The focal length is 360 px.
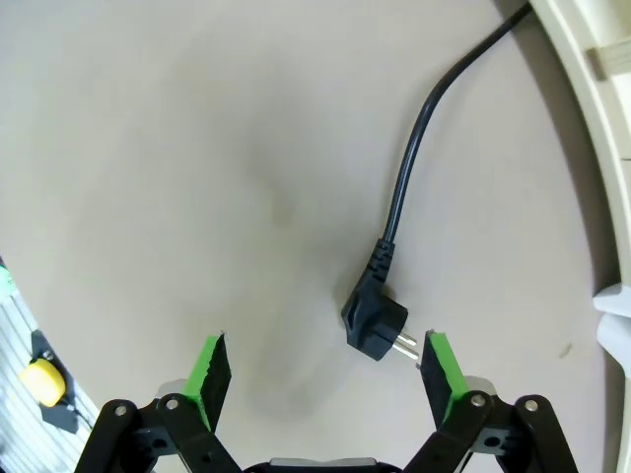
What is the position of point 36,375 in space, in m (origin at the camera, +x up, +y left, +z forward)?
(-0.163, 0.345, 0.323)

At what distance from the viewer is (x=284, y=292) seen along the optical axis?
0.216m

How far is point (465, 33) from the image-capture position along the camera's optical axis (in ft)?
0.633

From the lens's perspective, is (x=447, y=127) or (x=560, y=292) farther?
(x=560, y=292)

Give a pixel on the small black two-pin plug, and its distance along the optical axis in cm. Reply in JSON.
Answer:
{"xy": [375, 319], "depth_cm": 19.6}

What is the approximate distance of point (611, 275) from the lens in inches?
9.42

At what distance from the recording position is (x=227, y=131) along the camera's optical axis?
0.195 m

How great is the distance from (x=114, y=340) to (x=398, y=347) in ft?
0.635

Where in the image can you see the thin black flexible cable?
[406,176]

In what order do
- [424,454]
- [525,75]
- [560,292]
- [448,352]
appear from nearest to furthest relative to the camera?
[424,454] → [448,352] → [525,75] → [560,292]

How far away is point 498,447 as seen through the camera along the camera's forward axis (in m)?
0.086

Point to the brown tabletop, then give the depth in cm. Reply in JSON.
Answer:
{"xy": [177, 149], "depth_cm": 19.4}

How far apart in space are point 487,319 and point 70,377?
471 millimetres

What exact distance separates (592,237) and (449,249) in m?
0.140

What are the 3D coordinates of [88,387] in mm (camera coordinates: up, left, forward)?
(-108, 172, 215)

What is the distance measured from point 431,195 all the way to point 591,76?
133 millimetres

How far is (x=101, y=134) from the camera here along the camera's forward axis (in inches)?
7.34

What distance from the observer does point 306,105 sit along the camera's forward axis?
0.642 feet

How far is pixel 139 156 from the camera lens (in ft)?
0.630
